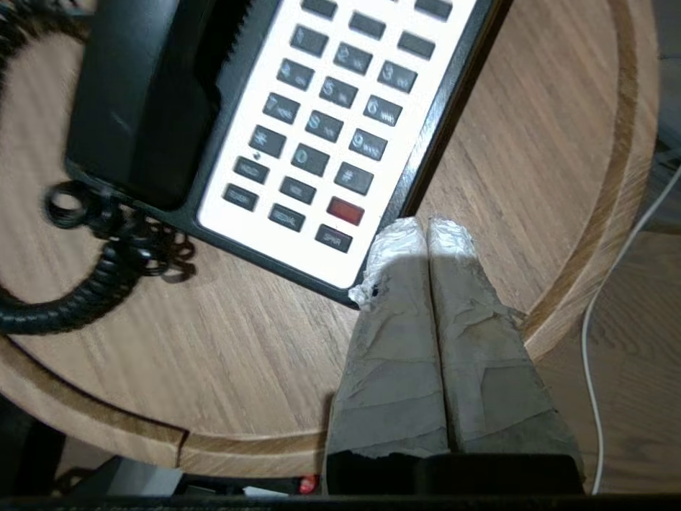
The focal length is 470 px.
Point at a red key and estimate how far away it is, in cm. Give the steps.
Pixel: (342, 209)
Endpoints: (329, 204), (360, 217)
Size in pixels = √((360 − 329)² + (217 − 204)²) = 34 px
Actual size ≈ 1.5 cm
Depth = focal length × actual size ÷ size in pixels = 470 × 1.5 ÷ 34 = 20.7 cm
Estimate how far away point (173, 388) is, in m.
0.228
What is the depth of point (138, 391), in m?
0.228
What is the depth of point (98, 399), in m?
0.229
